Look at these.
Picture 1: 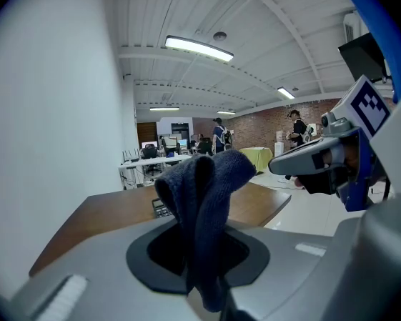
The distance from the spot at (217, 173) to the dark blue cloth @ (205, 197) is 21 millimeters.
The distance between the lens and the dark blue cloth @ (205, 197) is 82 millimeters.
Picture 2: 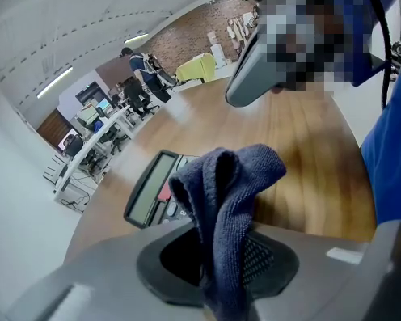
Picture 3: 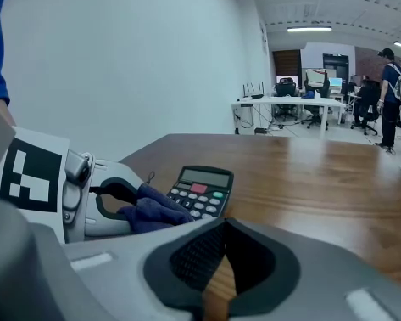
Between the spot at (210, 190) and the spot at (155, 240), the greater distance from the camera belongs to the spot at (210, 190).
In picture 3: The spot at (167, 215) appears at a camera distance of 142 millimeters.
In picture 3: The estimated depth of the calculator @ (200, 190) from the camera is 236 millimeters.
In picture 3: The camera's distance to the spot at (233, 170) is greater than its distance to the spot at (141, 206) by 185 millimeters.
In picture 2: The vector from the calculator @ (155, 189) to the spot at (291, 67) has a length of 192 millimeters.
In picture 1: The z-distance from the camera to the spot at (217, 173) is 86 millimeters.
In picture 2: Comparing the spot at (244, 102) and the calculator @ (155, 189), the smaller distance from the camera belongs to the spot at (244, 102).
